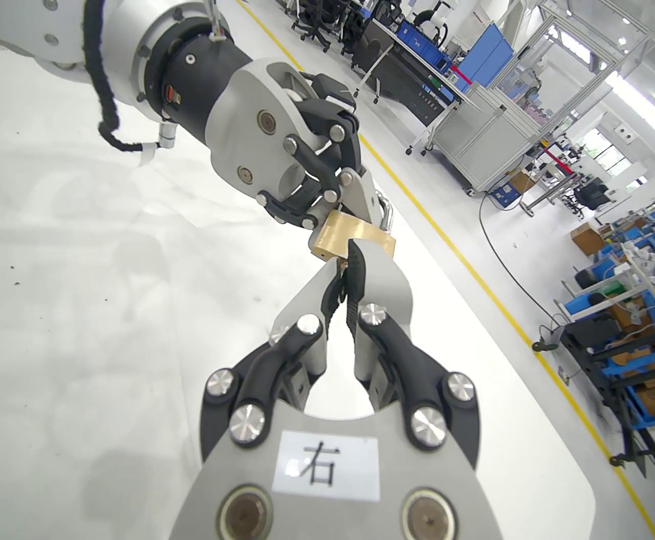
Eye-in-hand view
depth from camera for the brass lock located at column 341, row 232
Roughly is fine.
14 centimeters

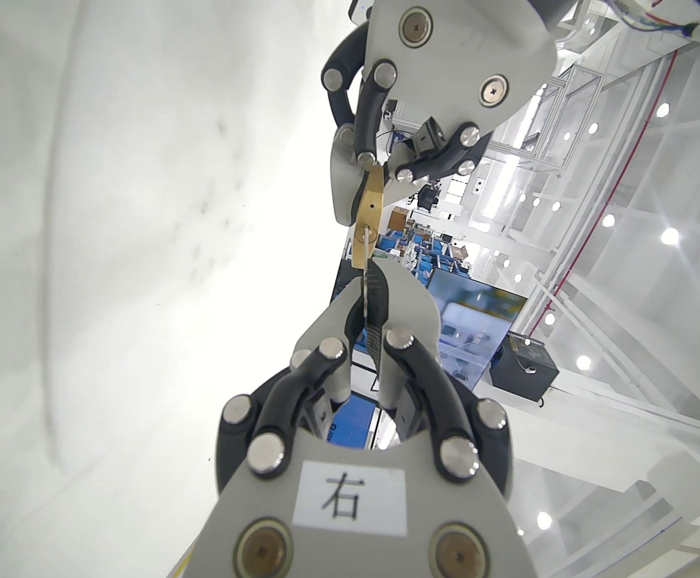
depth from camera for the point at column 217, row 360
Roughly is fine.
24 centimeters

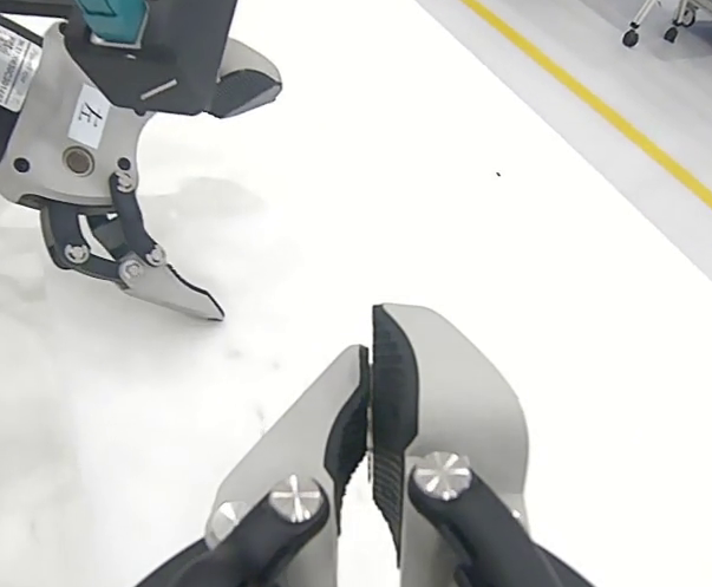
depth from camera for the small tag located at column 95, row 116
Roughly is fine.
24 centimeters

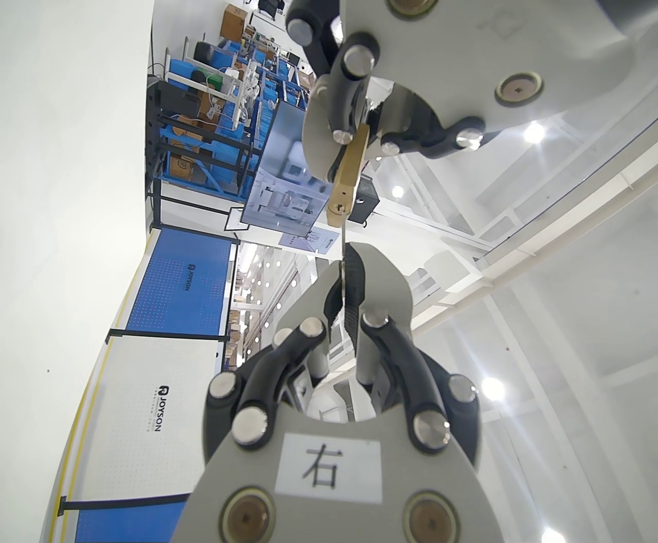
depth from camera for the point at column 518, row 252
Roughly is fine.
349 centimeters

